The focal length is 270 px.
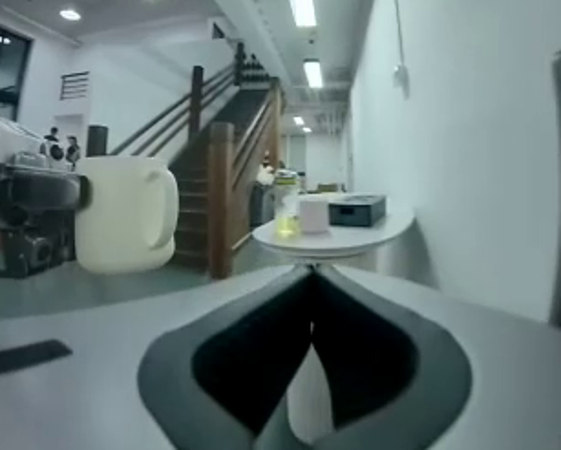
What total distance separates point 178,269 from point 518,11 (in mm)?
2778

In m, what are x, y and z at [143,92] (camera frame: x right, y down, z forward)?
(-1.852, -1.605, 3.166)

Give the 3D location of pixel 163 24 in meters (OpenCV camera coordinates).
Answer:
(-3.401, -5.135, 5.927)

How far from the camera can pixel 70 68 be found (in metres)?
5.90

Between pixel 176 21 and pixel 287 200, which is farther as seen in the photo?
pixel 176 21

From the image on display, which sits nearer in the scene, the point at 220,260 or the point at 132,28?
the point at 220,260

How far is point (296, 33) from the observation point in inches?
113.96

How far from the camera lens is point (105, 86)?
2.53m

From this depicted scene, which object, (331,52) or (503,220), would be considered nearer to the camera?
(503,220)

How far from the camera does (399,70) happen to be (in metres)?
1.01

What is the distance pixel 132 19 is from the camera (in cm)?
567.0

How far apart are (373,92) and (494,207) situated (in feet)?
5.72

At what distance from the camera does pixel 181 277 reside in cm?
245.6

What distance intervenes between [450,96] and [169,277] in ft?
8.04

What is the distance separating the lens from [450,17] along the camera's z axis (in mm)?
522

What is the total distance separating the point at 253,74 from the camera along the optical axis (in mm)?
6686

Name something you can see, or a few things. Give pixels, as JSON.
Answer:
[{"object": "cup", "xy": [127, 214]}]

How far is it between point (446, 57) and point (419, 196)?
0.56 m
